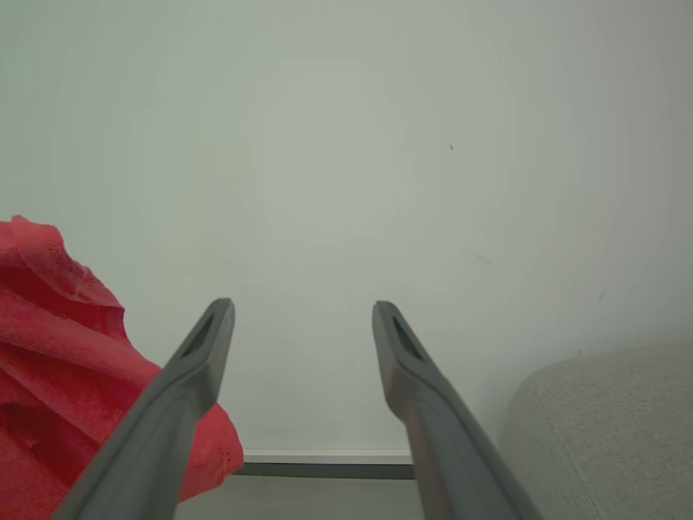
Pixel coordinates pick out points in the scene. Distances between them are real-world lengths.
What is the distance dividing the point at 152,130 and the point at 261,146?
18.9cm

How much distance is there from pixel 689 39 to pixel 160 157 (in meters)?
0.716

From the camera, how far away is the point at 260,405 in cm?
67.9

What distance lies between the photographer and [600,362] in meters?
0.404

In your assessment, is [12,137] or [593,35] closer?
[593,35]

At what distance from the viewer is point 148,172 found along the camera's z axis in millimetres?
575

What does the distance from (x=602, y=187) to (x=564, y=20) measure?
0.207 metres

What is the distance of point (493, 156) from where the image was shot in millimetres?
502

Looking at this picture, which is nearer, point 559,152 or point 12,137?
point 559,152

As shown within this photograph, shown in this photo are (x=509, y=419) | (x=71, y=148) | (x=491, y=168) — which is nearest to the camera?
(x=509, y=419)

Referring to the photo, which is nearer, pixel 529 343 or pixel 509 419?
pixel 509 419

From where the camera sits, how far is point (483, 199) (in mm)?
519

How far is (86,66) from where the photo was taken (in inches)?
21.20

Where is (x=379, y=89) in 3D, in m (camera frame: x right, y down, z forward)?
(0.042, -0.228, 0.496)

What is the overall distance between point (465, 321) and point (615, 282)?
20.7cm

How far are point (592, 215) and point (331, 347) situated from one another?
42.7cm

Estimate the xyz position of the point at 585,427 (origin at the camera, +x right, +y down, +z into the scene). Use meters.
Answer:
(0.221, 0.156, 0.333)

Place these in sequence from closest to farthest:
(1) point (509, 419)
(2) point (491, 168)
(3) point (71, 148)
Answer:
(1) point (509, 419)
(2) point (491, 168)
(3) point (71, 148)

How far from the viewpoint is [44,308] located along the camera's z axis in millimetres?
160

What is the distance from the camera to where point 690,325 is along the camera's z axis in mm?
527

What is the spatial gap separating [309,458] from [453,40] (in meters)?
0.739

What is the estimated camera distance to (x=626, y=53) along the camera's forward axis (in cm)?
45.0

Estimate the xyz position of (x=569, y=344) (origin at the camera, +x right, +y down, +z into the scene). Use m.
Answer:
(0.339, 0.130, 0.560)
